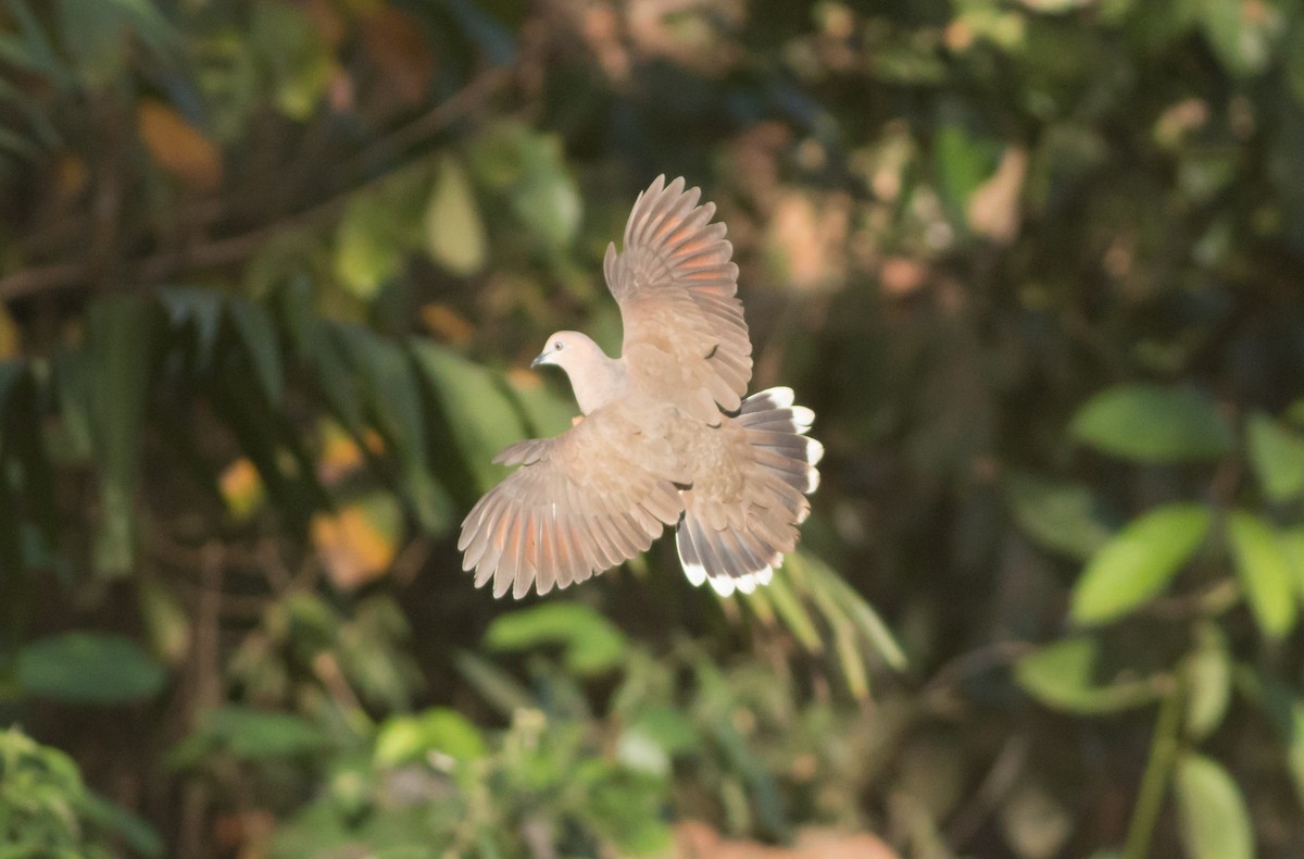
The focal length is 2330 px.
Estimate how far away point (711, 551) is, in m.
1.573
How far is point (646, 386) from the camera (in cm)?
151.2
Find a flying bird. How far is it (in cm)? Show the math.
Location: (653, 431)
Edges: (582, 580), (724, 227)
Span in pixels = √((724 − 582)² + (580 − 227)²) = 380 px
Actual span ≈ 25.0 cm
Distance = focal length × actual span / span in pixels = 2330 × 25.0 / 380 = 153.3 cm
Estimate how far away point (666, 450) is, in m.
1.462
